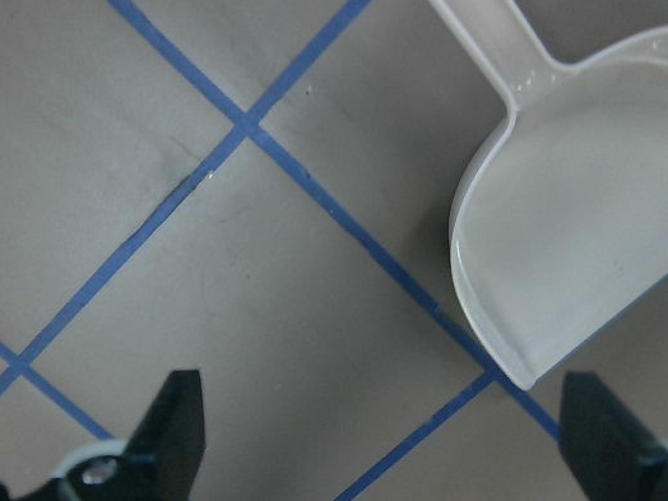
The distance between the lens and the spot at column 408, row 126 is 37.5 cm.
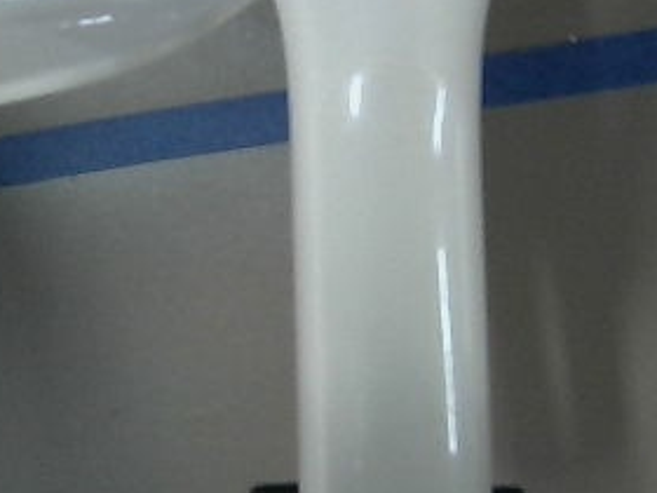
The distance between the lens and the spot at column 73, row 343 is 21.7 cm.
